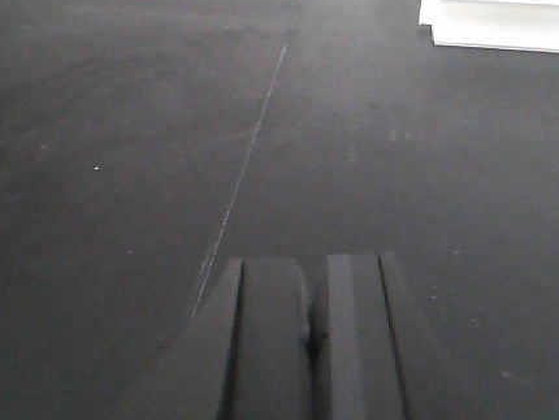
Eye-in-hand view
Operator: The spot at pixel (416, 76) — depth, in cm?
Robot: It's about 52.1 centimeters away.
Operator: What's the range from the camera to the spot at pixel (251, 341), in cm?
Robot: Around 9.1 centimeters.
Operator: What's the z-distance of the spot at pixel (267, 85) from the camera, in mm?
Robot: 506 millimeters, roughly.
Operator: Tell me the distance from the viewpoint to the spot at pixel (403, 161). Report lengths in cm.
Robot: Roughly 42.0 centimeters.
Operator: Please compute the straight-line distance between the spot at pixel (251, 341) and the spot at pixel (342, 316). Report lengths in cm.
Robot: Around 1.3 centimeters.
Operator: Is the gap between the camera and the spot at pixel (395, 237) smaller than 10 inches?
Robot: no
